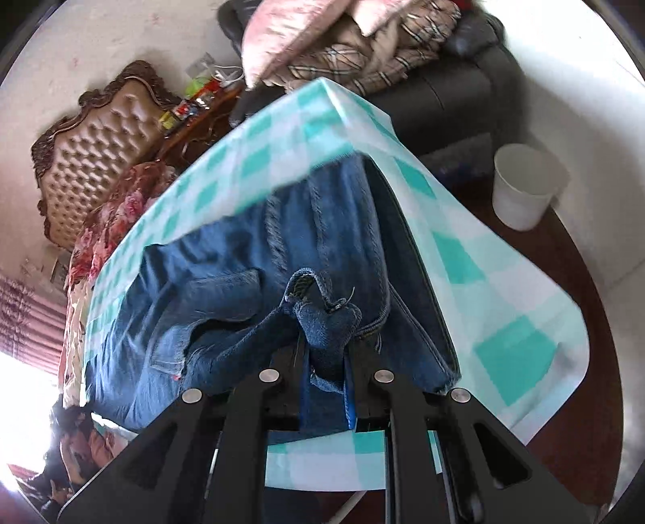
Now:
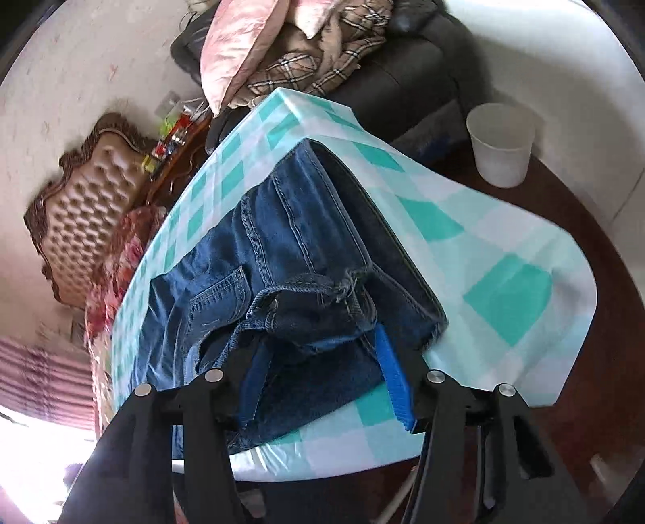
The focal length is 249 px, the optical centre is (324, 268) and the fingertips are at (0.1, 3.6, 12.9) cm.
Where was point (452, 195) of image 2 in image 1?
[478, 237]
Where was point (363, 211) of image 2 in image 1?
[401, 246]
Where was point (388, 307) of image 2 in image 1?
[410, 352]
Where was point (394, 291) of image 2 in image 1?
[417, 336]
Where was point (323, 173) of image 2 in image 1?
[369, 201]
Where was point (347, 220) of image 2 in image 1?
[381, 260]
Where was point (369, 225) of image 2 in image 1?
[405, 262]
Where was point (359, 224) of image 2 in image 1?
[395, 261]
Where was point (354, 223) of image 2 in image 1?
[388, 262]
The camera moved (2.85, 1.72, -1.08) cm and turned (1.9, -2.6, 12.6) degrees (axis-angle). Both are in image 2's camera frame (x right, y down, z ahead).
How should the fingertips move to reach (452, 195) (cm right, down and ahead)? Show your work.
In image 1: (478, 237)
Lens distortion: too large to triangulate
Depth by eye ≈ 23.0 cm
Right of the camera ≈ 13.4 cm
Down from the camera ≈ -7.6 cm
From the fingertips = (right, down, depth) − fingertips = (13.4, -7.6, 23.0) − (0.1, 3.6, 12.9) = (13.3, -11.2, 10.1) cm
If I closed now, would that point be between the fingertips? no
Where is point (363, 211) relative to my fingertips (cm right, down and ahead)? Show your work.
In image 1: (401, 246)
Lens distortion: small
Without the rotation = (401, 246) rotated by (-1.9, 2.6, -12.6) degrees = (407, 236)
Shift in x = 407 − 363 = 44 px
Pixels from centre = 407 − 324 = 83 px
Depth = (focal length × move right − pixels from centre × move ahead) ÷ shift = (249 × 2.85 − 83 × (-1.08)) ÷ 44 = (709.65 − (-89.64)) ÷ 44 = 799.29 ÷ 44 = 18.2 cm
Right of the camera = (x − centre x) × depth ÷ focal length = (363 − 324) × 18.2 ÷ 249 = 2.9 cm
Down from the camera = (y − centre y) × depth ÷ focal length = (211 − 268) × 18.2 ÷ 249 = -4.2 cm
From the fingertips = (right, down, depth) − fingertips = (2.9, -4.2, 18.2) − (0.1, 3.6, 12.9) = (2.8, -7.8, 5.3) cm
If I closed now, would that point be between the fingertips? no
